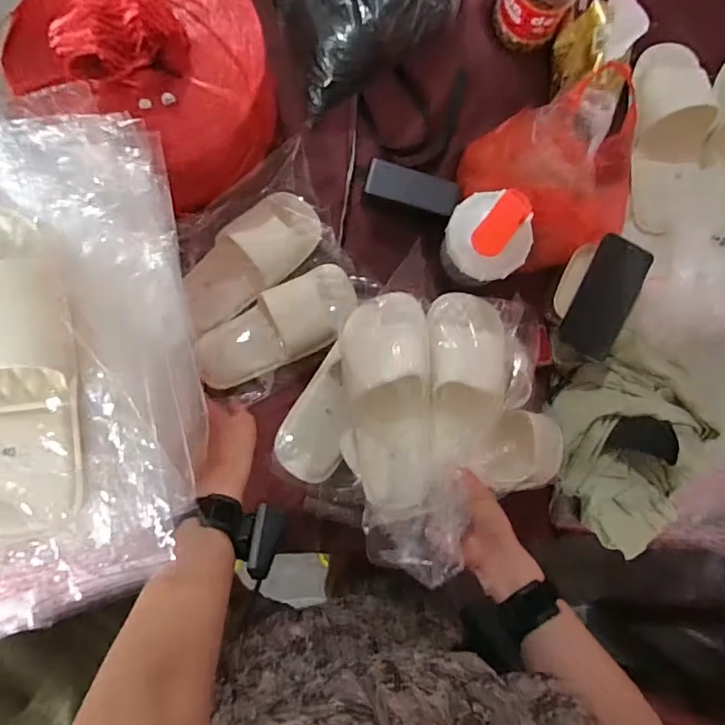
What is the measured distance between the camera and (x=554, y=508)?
0.76 m

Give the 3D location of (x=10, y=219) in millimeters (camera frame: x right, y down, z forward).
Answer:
(-291, -117, 431)

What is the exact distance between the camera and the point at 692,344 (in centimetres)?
74.0

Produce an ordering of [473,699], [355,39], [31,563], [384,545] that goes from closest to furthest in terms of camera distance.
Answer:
1. [473,699]
2. [31,563]
3. [384,545]
4. [355,39]

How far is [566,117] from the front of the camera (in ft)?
2.12

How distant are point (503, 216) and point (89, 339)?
43.0 centimetres

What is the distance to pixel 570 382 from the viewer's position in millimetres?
750

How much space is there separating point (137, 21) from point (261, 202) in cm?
22.8

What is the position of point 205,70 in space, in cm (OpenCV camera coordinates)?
(-18.4, -34.3, 61.6)

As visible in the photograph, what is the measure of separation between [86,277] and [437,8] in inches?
24.18

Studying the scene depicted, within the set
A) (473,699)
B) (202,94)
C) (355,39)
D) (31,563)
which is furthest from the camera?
(355,39)

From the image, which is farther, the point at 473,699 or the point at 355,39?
the point at 355,39

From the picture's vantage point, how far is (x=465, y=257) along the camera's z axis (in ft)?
1.95

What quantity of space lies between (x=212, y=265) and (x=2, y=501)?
396mm

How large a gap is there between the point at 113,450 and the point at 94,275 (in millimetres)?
153

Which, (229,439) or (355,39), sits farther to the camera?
(355,39)

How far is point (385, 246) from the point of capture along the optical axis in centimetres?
73.7

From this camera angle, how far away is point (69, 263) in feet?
1.44

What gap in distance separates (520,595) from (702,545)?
502 millimetres

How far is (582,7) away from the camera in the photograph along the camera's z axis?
74.9 centimetres

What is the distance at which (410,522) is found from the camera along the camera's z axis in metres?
0.54

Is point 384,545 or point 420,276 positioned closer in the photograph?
point 384,545

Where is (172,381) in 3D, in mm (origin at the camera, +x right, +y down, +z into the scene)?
(-171, 19, 456)
